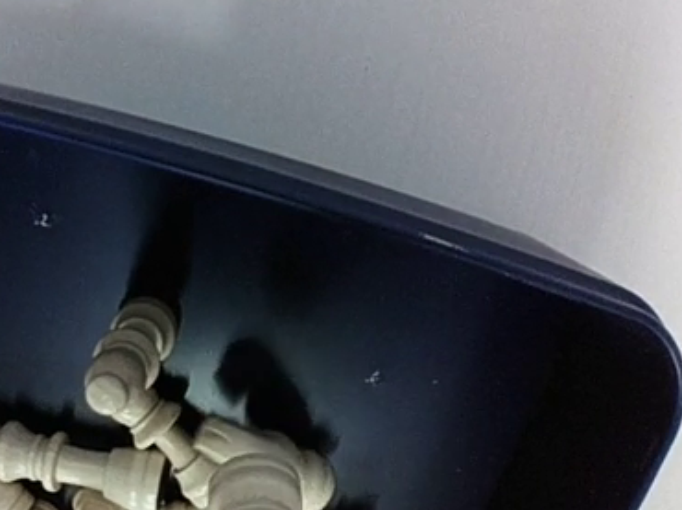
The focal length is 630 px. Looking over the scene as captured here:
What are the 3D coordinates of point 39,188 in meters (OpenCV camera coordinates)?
(-0.073, -0.017, 0.141)

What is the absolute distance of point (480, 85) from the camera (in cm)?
14.8

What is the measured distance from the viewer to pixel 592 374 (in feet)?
0.45

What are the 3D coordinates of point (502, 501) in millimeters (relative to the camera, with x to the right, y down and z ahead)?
(46, 67, 162)

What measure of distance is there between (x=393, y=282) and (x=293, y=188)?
2.64 inches

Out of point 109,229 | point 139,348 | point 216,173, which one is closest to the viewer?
point 216,173

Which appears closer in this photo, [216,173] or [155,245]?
[216,173]

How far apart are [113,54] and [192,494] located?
0.11 meters

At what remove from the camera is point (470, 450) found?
0.544 ft

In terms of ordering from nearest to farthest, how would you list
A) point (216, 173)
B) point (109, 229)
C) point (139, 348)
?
point (216, 173)
point (139, 348)
point (109, 229)

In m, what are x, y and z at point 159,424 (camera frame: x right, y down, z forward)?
(-0.043, 0.041, 0.144)

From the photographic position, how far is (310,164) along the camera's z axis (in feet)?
0.48

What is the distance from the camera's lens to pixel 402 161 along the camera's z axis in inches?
5.92

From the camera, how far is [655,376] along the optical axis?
110 millimetres

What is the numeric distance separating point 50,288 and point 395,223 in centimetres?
9.7

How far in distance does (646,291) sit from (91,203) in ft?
0.49

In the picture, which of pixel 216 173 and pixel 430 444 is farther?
pixel 430 444

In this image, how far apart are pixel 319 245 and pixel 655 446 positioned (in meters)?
0.09

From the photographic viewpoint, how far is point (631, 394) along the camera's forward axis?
0.391 ft

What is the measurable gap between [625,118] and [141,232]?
0.13m

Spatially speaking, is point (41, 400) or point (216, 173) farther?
point (41, 400)

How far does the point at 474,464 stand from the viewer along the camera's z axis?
0.17 meters

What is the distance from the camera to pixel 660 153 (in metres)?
0.16
